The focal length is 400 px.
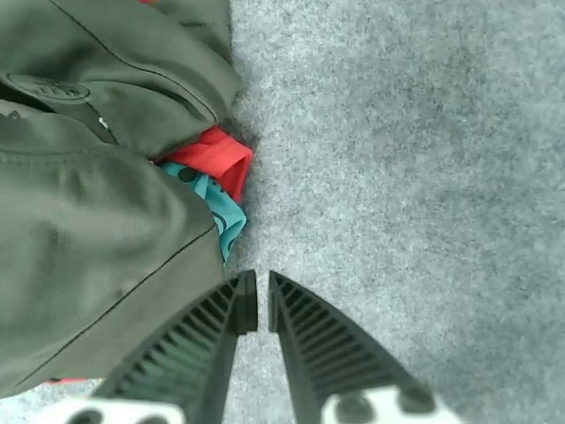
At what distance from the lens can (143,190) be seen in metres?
0.167

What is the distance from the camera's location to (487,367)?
0.833 feet

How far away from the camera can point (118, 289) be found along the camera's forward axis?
16.7cm

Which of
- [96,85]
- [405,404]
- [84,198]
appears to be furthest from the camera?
[96,85]

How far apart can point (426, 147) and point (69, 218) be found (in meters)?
0.194

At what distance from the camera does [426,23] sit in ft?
0.760

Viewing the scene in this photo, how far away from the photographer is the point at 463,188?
0.241 meters

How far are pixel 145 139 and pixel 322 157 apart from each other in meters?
0.107

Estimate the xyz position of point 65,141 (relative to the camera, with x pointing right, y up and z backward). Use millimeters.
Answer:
(-82, 27, -152)

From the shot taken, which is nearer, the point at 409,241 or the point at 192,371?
the point at 192,371

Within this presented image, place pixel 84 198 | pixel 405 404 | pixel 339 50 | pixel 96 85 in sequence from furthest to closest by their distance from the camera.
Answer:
pixel 339 50 → pixel 96 85 → pixel 84 198 → pixel 405 404

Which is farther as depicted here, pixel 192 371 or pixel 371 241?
pixel 371 241

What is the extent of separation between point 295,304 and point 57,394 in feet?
0.839

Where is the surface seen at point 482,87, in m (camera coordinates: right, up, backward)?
(0.117, 0.073, -0.233)

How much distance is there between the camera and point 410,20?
23.2 centimetres

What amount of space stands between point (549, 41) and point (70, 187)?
0.853 feet

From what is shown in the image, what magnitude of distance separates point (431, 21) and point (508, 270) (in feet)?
0.511

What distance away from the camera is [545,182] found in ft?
0.777

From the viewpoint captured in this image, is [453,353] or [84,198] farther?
[453,353]

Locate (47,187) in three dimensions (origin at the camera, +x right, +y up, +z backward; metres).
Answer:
(-0.084, 0.009, -0.144)

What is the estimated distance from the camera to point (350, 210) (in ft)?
0.817

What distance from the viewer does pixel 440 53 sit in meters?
0.233
